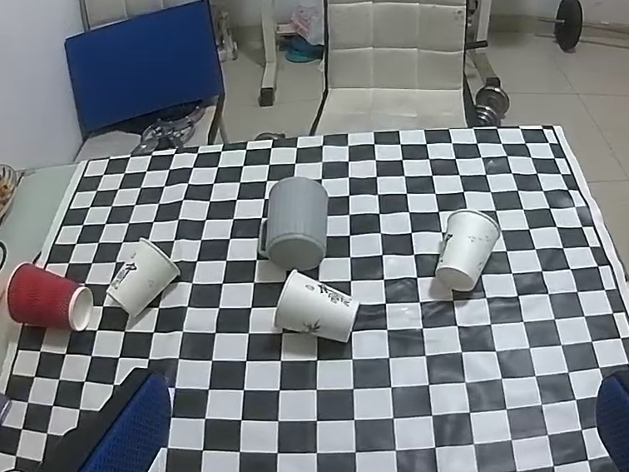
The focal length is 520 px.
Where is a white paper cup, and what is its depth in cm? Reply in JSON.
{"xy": [309, 305], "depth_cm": 59.1}
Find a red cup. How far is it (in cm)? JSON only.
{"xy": [42, 298], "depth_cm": 57.0}
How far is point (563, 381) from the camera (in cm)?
59.2
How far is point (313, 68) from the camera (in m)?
2.358
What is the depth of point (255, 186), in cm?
80.2
